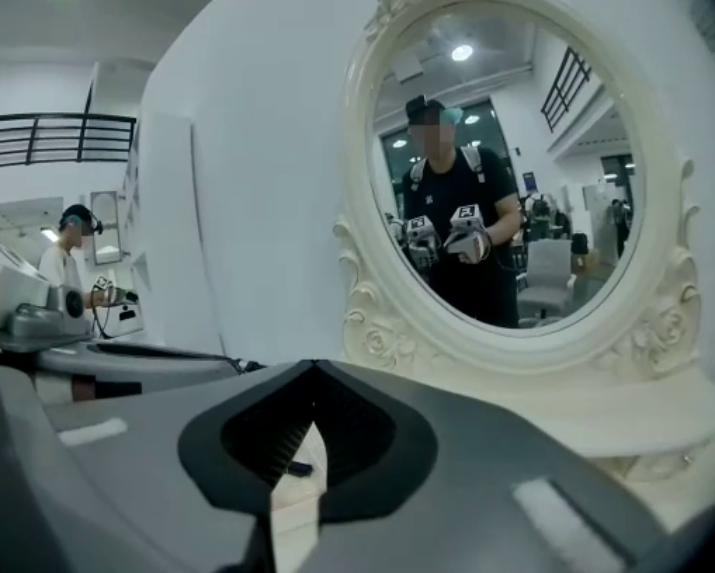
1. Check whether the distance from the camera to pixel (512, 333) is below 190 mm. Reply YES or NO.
NO
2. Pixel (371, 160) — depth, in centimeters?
35.1
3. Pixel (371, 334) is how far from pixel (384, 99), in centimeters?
43.3
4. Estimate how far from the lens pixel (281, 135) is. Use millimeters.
448
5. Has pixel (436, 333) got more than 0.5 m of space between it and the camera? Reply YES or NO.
NO
